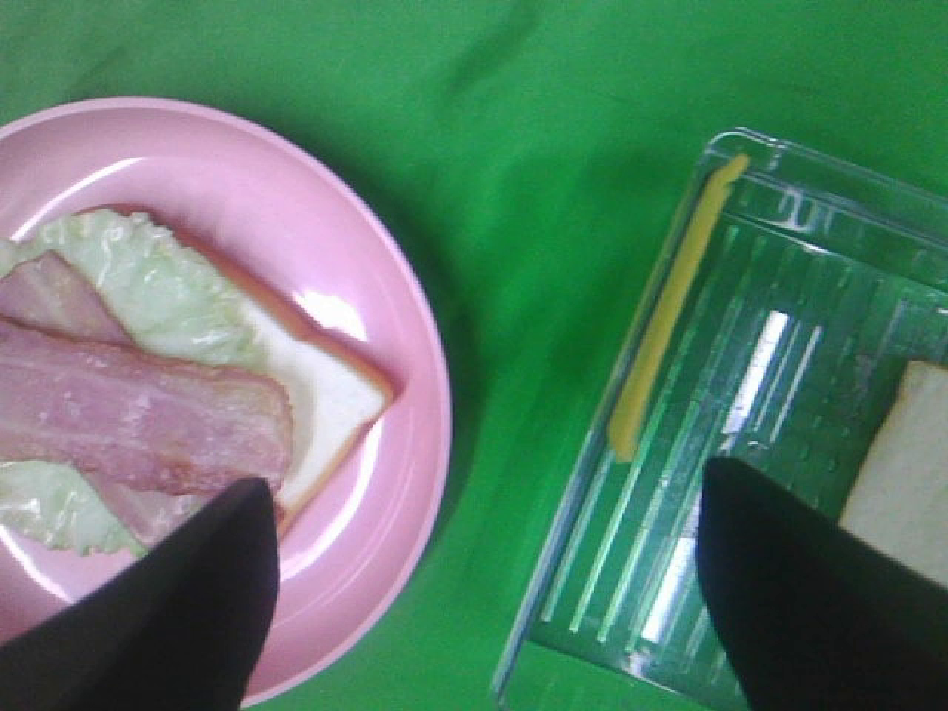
Prompt: How far ahead of the fingertips, in the direction they point, is the bread slice at pixel x=896, y=507?
(1) 11.4 centimetres
(2) 22.3 centimetres
Response: 1

Prompt: Left or right: which way must the jaws travel to line up with the bread slice at pixel x=896, y=507?
(1) left
(2) right
Response: 2

